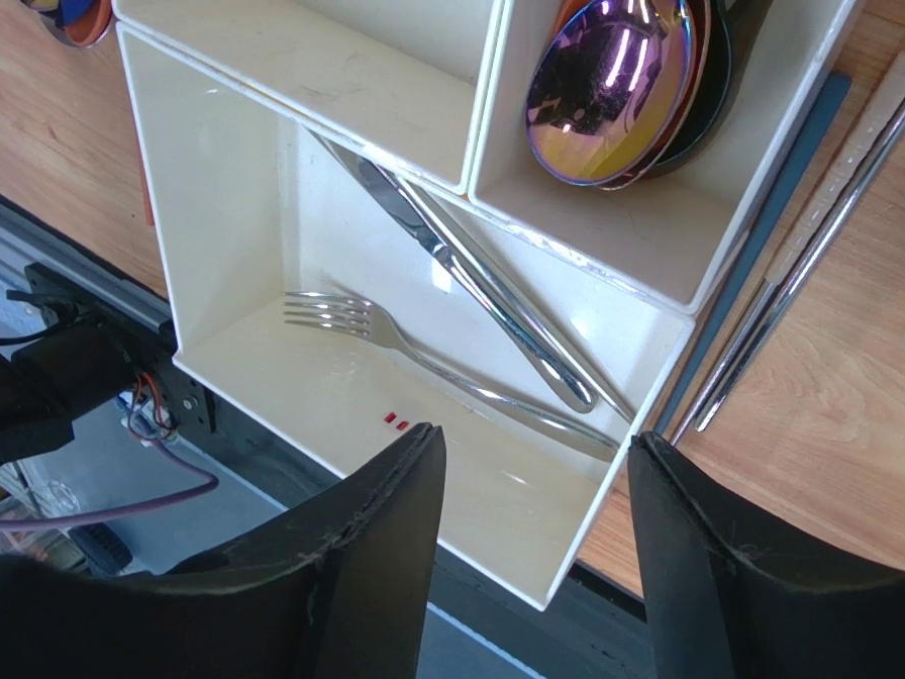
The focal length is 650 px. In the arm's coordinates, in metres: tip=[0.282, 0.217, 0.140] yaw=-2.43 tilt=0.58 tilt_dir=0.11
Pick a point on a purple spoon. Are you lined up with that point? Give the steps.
Purple spoon: at (610, 69)
Going straight down, the gripper lands at: (695, 245)
Gap right in the picture ≈ -0.012 m
Gap up in the picture ≈ 0.069 m
Picture right, in the arm's axes = (cos(yaw), sin(yaw)) = (cos(-2.43), sin(-2.43)) = (-0.757, -0.653)
Picture up, in the arm's axes = (-sin(yaw), cos(yaw)) = (0.653, -0.757)
Move = gap right * picture right + gap up * picture up = -0.012 * (-0.757, -0.653) + 0.069 * (0.653, -0.757) = (0.054, -0.044) m
Target = tip + move = (0.282, 0.217) + (0.054, -0.044) = (0.336, 0.173) m
Length of the move = sqrt(0.054^2 + (-0.044)^2) = 0.070 m
Lined up (within 0.02 m)? 0.070 >= 0.02, so no
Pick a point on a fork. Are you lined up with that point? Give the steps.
Fork: at (353, 321)
Going straight down, the gripper lands at: (695, 245)
Gap right in the picture ≈ -0.182 m
Gap up in the picture ≈ -0.077 m
Picture right, in the arm's axes = (cos(yaw), sin(yaw)) = (cos(-2.43), sin(-2.43)) = (-0.757, -0.653)
Picture up, in the arm's axes = (-sin(yaw), cos(yaw)) = (0.653, -0.757)
Move = gap right * picture right + gap up * picture up = -0.182 * (-0.757, -0.653) + (-0.077) * (0.653, -0.757) = (0.087, 0.177) m
Target = tip + move = (0.282, 0.217) + (0.087, 0.177) = (0.369, 0.394) m
Length of the move = sqrt(0.087^2 + 0.177^2) = 0.197 m
Lined up (within 0.02 m)? 0.197 >= 0.02, so no
